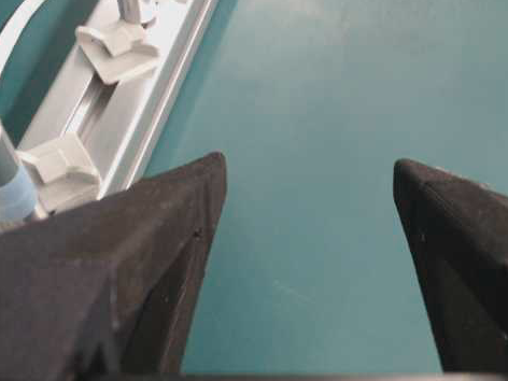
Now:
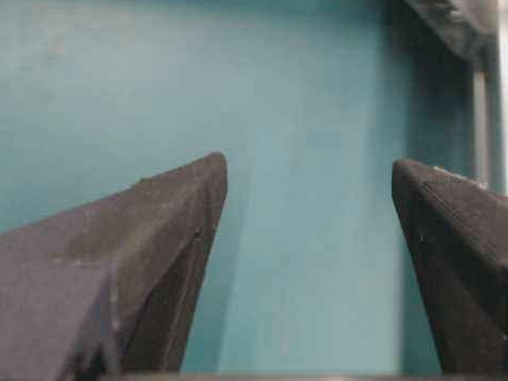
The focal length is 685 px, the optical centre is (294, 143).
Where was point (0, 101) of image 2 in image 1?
out of view
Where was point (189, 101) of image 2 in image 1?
out of view
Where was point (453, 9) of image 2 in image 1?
out of view
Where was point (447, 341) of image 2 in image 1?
on the gripper
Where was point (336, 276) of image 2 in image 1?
out of view
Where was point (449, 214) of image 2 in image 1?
on the gripper
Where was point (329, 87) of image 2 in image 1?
out of view
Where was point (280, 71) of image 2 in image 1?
out of view
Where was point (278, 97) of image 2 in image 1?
out of view
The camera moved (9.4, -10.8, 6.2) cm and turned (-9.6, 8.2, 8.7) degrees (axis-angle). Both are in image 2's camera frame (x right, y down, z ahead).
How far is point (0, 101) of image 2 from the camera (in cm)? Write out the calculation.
Same point in image 1: out of view, so can't triangulate
Estimated depth ≈ 21.7 cm
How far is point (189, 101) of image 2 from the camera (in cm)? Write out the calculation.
Same point in image 1: out of view, so can't triangulate
Estimated depth ≈ 22.7 cm
